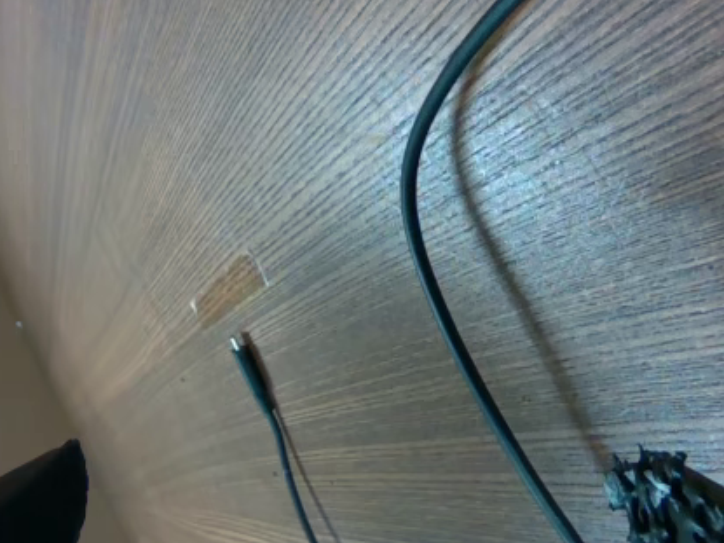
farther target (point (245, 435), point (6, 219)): Point (6, 219)
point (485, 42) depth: 12.2 centimeters
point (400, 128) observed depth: 14.8 centimeters
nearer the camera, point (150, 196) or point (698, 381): Point (698, 381)
